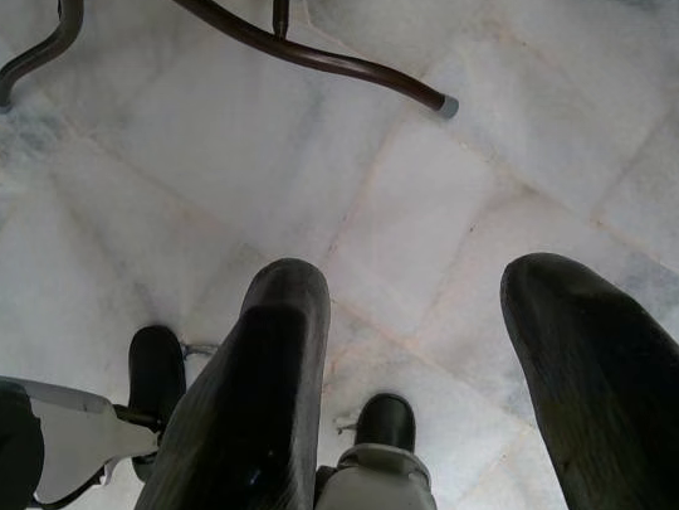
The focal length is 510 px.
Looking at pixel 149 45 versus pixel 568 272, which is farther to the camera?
pixel 149 45

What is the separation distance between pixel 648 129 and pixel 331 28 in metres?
0.43

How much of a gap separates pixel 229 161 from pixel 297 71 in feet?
0.50

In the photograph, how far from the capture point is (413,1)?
686 millimetres

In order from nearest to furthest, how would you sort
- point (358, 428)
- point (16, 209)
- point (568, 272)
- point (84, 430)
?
point (568, 272)
point (84, 430)
point (358, 428)
point (16, 209)

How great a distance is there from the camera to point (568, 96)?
0.65 meters

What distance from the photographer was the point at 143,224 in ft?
2.26

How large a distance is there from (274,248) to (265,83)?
0.740 feet

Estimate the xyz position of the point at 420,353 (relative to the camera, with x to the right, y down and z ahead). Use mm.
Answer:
(101, 123, 634)

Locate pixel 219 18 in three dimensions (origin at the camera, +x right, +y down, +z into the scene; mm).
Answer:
(-120, -236, 507)

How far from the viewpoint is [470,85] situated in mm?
665

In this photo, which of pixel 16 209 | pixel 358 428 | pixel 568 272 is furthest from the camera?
pixel 16 209

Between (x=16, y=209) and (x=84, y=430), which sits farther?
(x=16, y=209)

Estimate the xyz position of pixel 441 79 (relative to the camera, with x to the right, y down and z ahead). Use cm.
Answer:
(13.5, -23.0, 66.9)

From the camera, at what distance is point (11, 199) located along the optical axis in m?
0.71

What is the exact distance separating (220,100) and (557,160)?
0.45 meters

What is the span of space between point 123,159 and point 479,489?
2.072 feet

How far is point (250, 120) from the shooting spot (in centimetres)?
68.7

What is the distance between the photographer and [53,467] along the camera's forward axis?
37.4 centimetres

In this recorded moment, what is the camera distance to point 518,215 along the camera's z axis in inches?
25.27

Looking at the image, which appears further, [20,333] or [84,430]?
[20,333]

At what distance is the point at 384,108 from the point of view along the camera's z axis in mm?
671

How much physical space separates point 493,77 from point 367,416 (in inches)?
18.17
